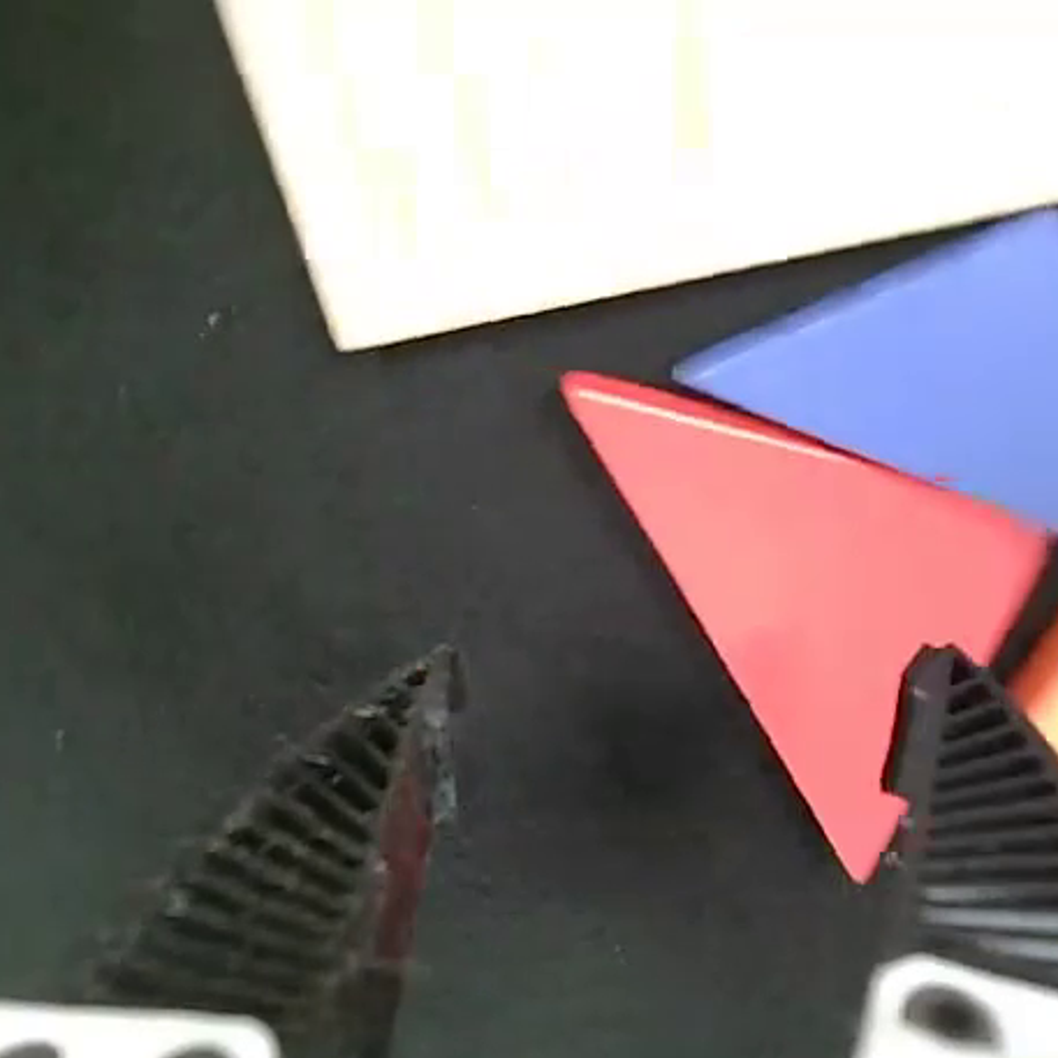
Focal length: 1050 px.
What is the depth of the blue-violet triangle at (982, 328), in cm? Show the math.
Real size ≈ 3.4 cm
Edges: (922, 478), (1028, 216)
Size in the image = √((1028 - 922)² + (478 - 216)²) = 283 px
Depth = focal length · real size / size in the image = 1050 · 3.4 / 283 = 12.6 cm
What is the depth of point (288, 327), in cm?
14.1
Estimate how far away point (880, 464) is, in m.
0.143
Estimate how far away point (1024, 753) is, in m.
0.101
